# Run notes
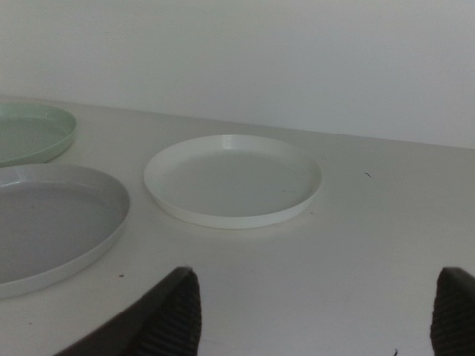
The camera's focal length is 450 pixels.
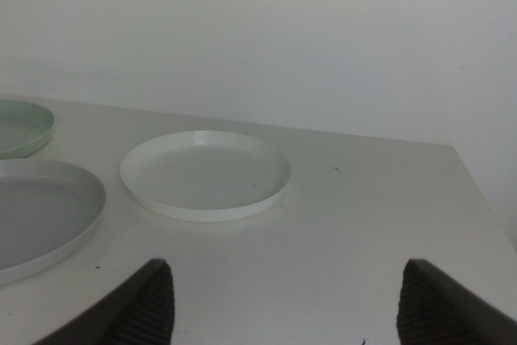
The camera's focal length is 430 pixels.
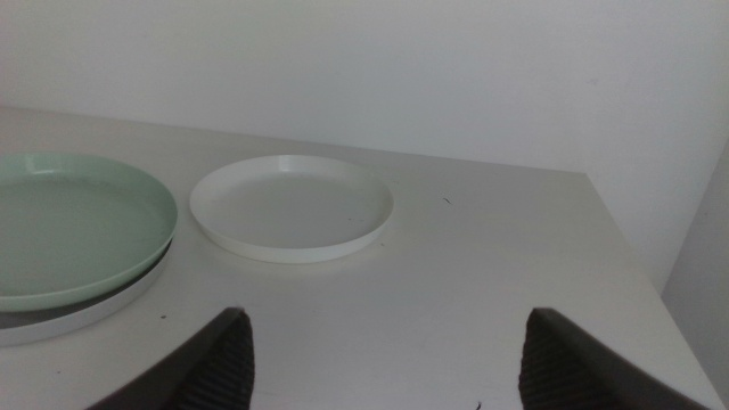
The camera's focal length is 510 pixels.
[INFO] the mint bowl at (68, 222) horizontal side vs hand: left
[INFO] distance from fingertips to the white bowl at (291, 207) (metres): 0.39
